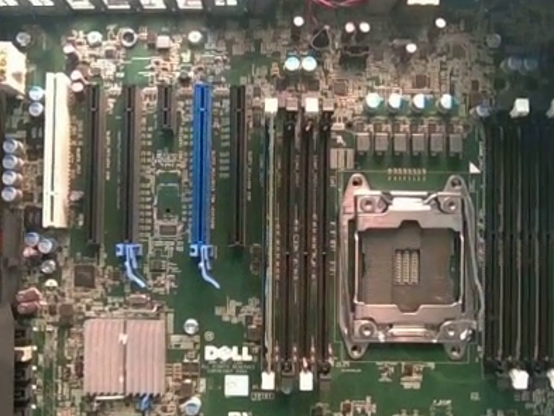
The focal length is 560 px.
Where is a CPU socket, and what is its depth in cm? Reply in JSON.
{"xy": [409, 279], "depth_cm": 31.5}
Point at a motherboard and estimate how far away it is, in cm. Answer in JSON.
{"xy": [296, 216], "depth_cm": 31.8}
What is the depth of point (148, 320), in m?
0.317
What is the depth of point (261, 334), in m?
0.318
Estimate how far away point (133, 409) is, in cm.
31.9
